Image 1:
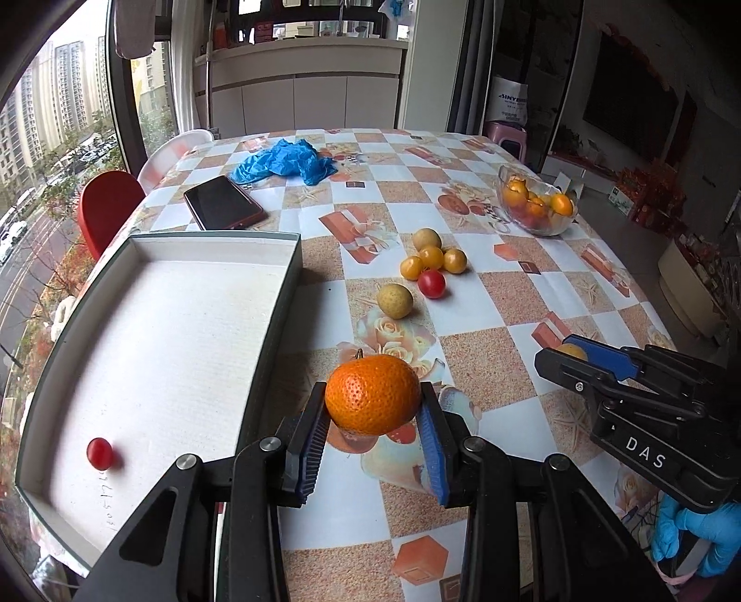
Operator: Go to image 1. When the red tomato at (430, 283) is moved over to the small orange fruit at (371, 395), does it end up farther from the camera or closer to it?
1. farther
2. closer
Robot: 2
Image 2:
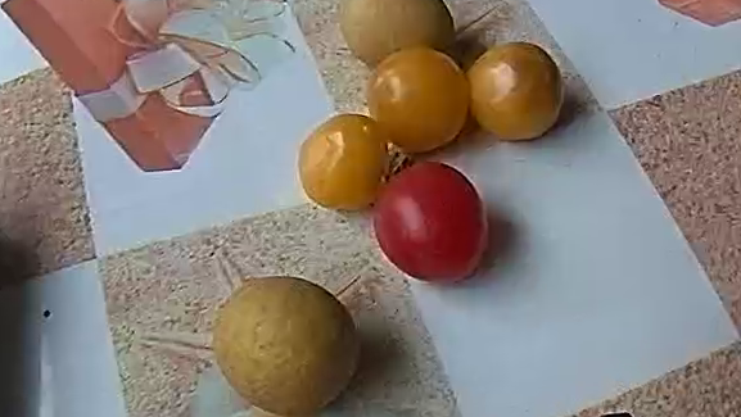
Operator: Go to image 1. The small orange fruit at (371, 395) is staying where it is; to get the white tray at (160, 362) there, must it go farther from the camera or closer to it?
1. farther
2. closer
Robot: 2
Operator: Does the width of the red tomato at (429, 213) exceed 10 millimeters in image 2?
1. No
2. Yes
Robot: 2
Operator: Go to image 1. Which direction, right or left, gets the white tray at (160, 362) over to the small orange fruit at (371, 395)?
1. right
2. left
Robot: 1
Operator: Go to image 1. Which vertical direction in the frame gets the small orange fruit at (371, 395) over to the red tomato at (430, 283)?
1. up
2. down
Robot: 1
